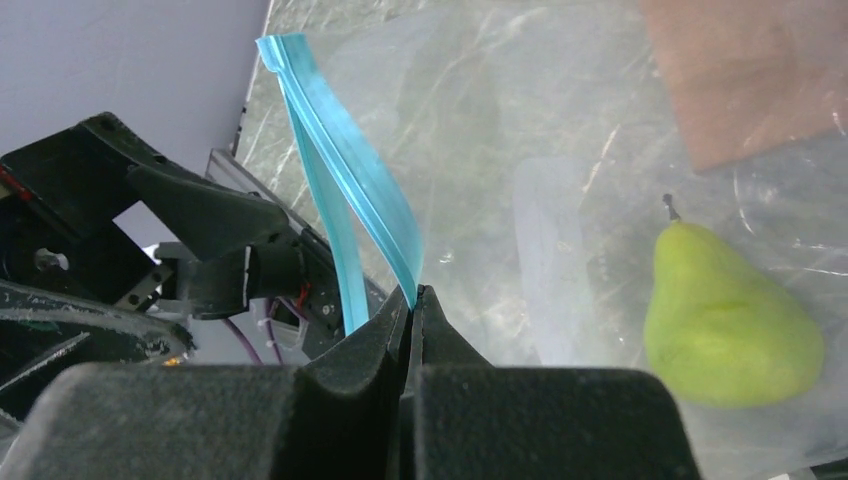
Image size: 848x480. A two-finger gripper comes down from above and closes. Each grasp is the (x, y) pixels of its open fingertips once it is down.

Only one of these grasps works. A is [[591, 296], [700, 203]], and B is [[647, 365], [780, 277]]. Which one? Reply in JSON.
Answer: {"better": "B", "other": "slips"}

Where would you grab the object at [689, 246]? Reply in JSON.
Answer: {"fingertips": [[647, 368], [774, 269]]}

